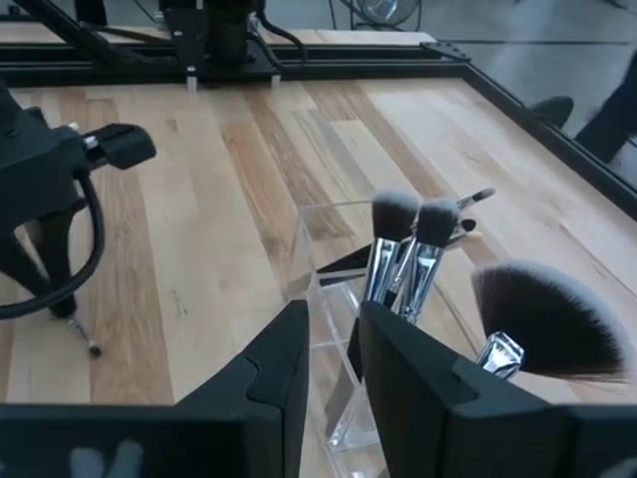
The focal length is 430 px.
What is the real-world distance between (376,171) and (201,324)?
0.815ft

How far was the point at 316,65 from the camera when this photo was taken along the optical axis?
0.575m

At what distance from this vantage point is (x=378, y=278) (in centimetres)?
22.5

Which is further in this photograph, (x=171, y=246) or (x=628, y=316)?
(x=628, y=316)

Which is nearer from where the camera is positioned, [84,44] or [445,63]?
[84,44]

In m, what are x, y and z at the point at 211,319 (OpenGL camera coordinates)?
(-0.073, -0.055, -0.291)

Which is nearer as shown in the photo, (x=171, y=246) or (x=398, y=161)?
(x=171, y=246)

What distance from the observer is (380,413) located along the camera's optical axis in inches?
3.49

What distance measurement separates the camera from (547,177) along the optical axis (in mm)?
502

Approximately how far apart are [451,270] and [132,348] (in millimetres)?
255

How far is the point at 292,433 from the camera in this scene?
70 mm

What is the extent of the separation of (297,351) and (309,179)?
35.2cm

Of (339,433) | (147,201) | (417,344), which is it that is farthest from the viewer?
(147,201)

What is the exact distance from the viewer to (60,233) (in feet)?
0.825

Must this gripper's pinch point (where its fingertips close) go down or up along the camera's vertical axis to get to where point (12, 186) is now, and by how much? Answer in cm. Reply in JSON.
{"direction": "up", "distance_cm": 4.4}

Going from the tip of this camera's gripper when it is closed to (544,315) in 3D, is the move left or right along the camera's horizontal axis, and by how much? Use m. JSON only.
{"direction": "right", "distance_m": 0.087}

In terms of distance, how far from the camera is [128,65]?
47.7 centimetres

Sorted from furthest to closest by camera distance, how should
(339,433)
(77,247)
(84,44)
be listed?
(84,44) → (77,247) → (339,433)

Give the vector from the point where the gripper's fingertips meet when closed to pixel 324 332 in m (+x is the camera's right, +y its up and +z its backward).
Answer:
(-0.001, -0.045, -0.189)

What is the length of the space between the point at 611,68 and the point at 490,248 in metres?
3.787

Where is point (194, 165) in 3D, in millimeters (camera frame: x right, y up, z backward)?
(-119, 70, -406)

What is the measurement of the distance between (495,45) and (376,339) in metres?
3.766

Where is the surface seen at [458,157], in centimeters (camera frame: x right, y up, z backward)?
(15.8, 9.3, -49.9)

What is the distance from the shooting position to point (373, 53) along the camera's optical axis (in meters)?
0.639

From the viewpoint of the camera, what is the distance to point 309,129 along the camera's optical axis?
0.487 meters

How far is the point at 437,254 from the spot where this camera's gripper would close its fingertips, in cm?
13.1

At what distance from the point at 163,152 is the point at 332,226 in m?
0.182
